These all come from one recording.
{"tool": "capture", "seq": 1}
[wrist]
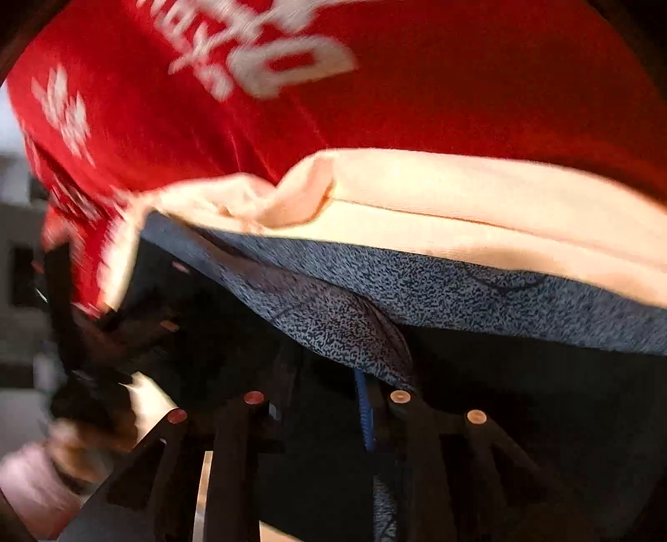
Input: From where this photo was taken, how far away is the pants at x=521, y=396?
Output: 0.085 m.
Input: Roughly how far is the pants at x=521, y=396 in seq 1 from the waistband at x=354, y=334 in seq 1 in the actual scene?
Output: 0.088 m.
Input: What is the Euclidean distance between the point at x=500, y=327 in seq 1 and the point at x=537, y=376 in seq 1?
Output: 0.032 m.
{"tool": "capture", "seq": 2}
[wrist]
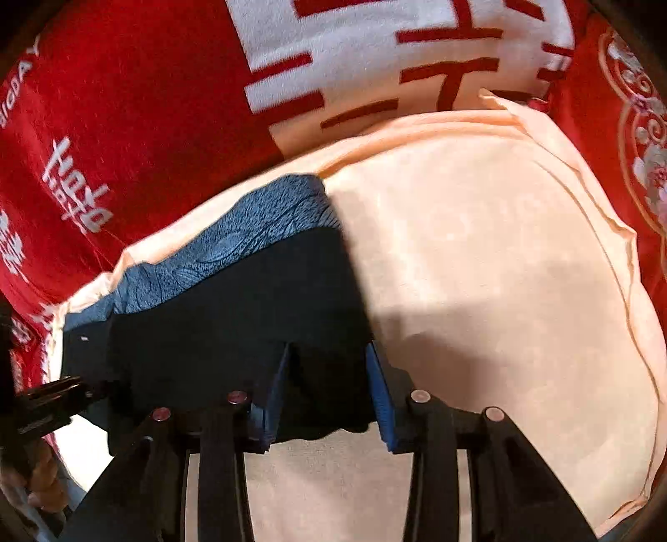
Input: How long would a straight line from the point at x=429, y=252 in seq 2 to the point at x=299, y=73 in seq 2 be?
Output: 0.165 m.
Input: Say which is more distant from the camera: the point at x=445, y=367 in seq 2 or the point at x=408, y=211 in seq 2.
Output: The point at x=408, y=211 in seq 2.
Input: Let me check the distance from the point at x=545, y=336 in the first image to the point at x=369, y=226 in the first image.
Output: 0.113 m.
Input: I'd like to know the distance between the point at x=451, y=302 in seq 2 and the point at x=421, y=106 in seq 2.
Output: 0.180 m.
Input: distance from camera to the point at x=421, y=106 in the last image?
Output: 0.184 m.
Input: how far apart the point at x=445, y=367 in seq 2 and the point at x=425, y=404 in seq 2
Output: 0.083 m.
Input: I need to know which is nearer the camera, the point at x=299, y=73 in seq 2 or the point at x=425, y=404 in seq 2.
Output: The point at x=425, y=404 in seq 2.
